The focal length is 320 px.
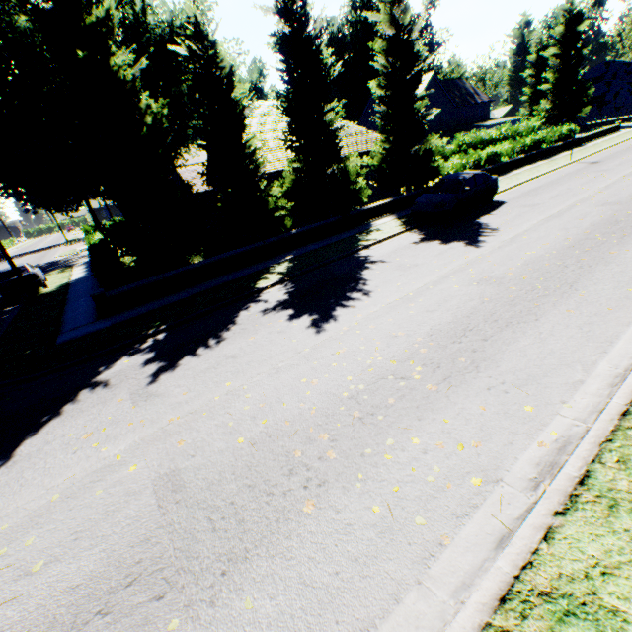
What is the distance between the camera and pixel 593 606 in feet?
7.63

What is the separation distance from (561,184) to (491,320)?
15250 mm

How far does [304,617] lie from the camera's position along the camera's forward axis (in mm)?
2689

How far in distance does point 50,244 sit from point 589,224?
7370 cm

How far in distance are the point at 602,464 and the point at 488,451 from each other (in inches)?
40.5

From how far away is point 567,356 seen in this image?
488 centimetres

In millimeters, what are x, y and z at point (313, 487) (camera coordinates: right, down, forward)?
(-29, 2035, 3754)

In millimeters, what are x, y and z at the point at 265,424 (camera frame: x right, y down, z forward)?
(-782, 1663, 4859)

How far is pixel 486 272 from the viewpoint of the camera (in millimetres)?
8289

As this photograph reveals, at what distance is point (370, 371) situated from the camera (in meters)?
5.50

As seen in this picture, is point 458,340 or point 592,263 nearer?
point 458,340

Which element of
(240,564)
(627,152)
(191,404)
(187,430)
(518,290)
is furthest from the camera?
(627,152)

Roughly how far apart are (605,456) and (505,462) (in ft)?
3.09

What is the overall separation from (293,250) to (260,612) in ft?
42.6

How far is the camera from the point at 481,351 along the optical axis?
17.8 ft

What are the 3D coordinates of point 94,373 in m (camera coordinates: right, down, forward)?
(-5.30, 1.38, 7.55)

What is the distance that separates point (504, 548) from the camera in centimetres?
285

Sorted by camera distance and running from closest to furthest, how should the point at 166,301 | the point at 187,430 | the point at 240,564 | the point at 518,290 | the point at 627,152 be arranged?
the point at 240,564
the point at 187,430
the point at 518,290
the point at 166,301
the point at 627,152

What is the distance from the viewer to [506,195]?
16625mm

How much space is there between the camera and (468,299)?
7.13m

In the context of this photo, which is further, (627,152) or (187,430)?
(627,152)

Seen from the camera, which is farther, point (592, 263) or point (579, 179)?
point (579, 179)

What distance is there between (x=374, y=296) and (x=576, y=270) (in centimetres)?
467
